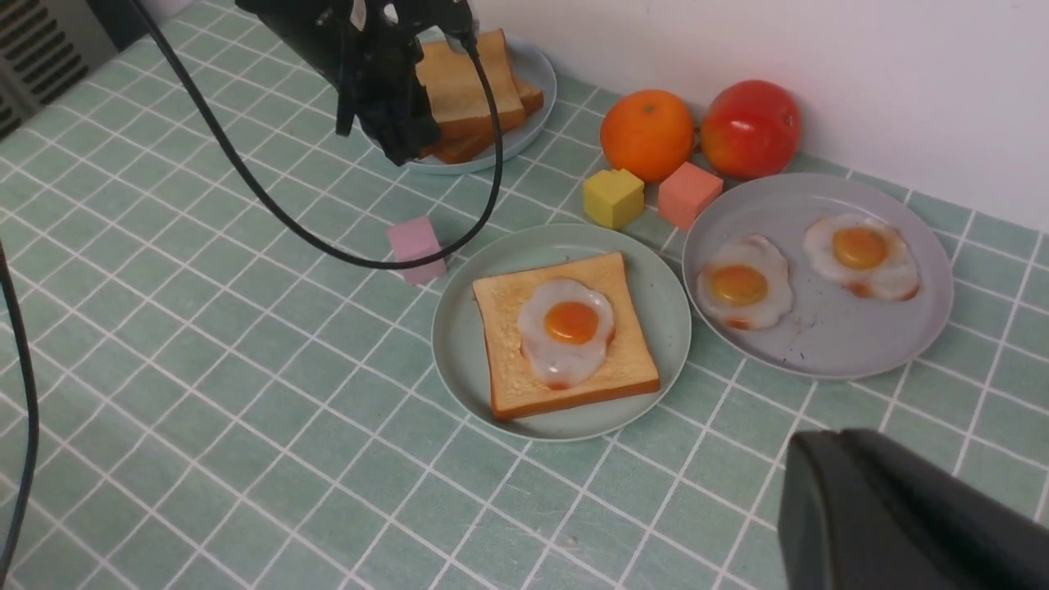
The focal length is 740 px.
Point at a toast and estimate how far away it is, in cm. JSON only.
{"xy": [624, 378], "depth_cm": 50.0}
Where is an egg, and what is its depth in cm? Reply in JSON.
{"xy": [744, 293], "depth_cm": 54.3}
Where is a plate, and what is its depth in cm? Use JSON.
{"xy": [559, 242], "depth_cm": 59.3}
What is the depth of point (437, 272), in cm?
59.4
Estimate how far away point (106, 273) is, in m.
0.659
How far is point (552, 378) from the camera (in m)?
0.498
